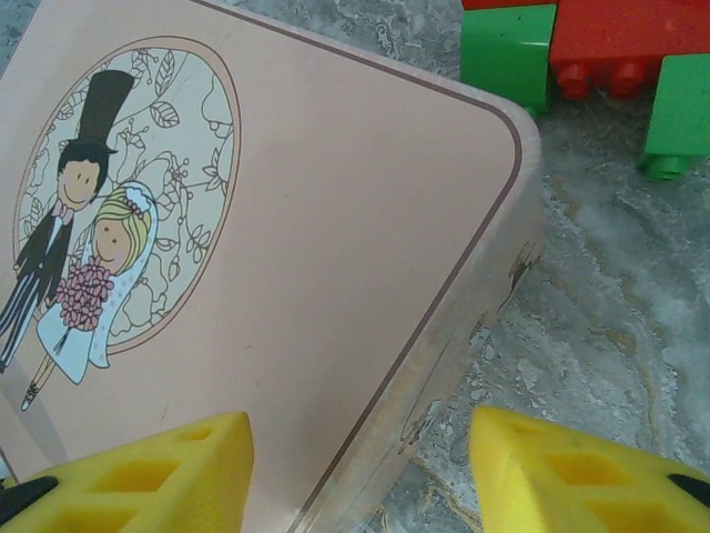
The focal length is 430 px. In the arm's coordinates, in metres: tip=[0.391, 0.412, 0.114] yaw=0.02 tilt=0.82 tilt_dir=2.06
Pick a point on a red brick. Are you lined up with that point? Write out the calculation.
Red brick: at (621, 33)
Going straight down, the gripper lands at: (369, 429)
Error right in the picture ≈ 0.071 m
Error up in the picture ≈ 0.115 m
Picture right, in the arm's axes = (cos(yaw), sin(yaw)) = (cos(0.02), sin(0.02)) = (1.000, 0.020)
Picture up, in the arm's axes = (-sin(yaw), cos(yaw)) = (-0.020, 1.000)
Move = error right × picture right + error up × picture up = 0.071 × (1.000, 0.020) + 0.115 × (-0.020, 1.000) = (0.069, 0.116) m
Goal = tip + move = (0.391, 0.412) + (0.069, 0.116) = (0.460, 0.528) m
Distance to move = √(0.069² + 0.116²) = 0.135 m
Lined up (within 0.02 m)? 0.135 ≥ 0.02, so no
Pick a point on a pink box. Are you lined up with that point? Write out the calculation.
Pink box: at (311, 200)
Going straight down, the gripper lands at: (369, 429)
Error right in the picture ≈ -0.013 m
Error up in the picture ≈ 0.057 m
Picture right, in the arm's axes = (cos(yaw), sin(yaw)) = (cos(0.02), sin(0.02)) = (1.000, 0.020)
Picture up, in the arm's axes = (-sin(yaw), cos(yaw)) = (-0.020, 1.000)
Move = error right × picture right + error up × picture up = -0.013 × (1.000, 0.020) + 0.057 × (-0.020, 1.000) = (-0.014, 0.057) m
Goal = tip + move = (0.391, 0.412) + (-0.014, 0.057) = (0.377, 0.469) m
Distance to move = √((-0.014)² + 0.057²) = 0.059 m
Lined up (within 0.02 m)? 0.059 ≥ 0.02, so no
